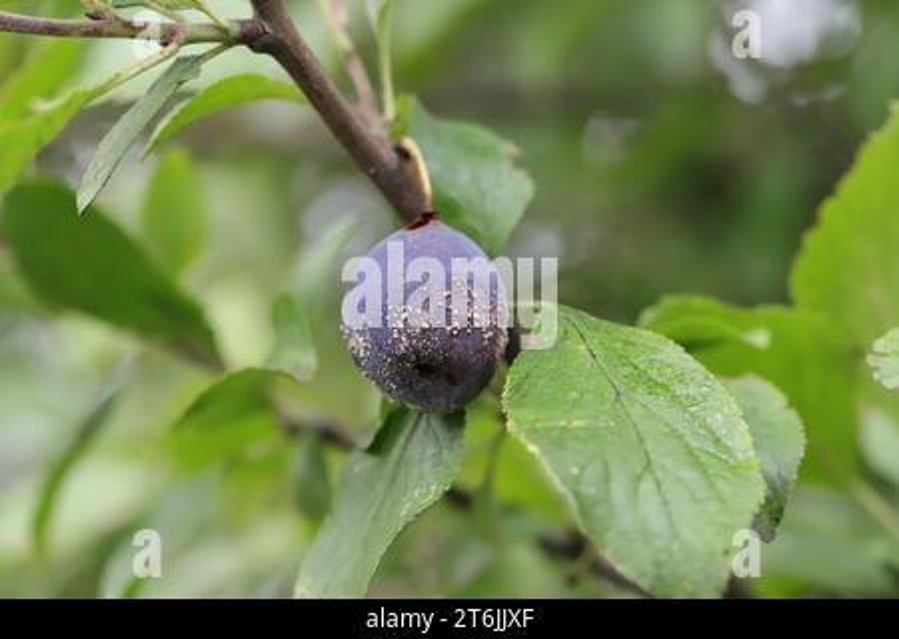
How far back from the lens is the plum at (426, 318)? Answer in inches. 16.2 inches.
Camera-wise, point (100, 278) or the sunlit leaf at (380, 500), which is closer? The sunlit leaf at (380, 500).
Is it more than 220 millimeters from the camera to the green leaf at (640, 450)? Yes.
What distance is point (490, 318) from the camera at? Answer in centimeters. 41.5 centimeters.
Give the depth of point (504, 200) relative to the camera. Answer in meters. 0.472 meters.
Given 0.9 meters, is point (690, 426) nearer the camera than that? Yes.
